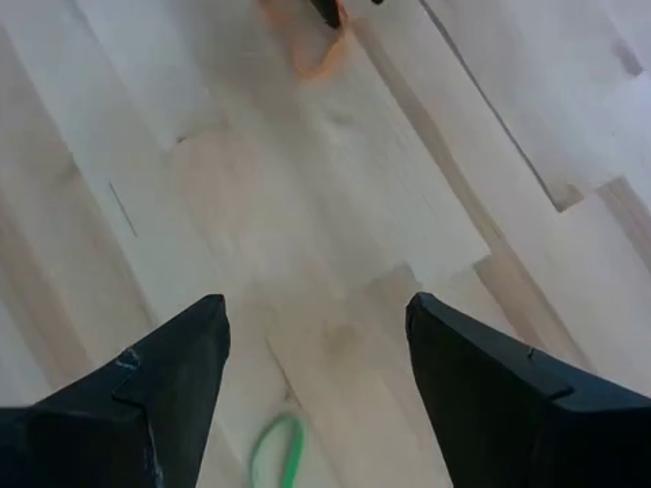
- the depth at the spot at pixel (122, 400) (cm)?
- approx. 5.6 centimeters
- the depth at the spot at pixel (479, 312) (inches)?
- approx. 9.8 inches
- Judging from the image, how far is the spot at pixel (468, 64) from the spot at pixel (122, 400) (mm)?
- approx. 263 millimeters
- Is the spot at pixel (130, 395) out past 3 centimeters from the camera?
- yes
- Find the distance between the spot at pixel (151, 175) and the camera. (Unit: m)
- approx. 0.242 meters
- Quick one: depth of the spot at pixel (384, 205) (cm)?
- approx. 25.1 centimeters
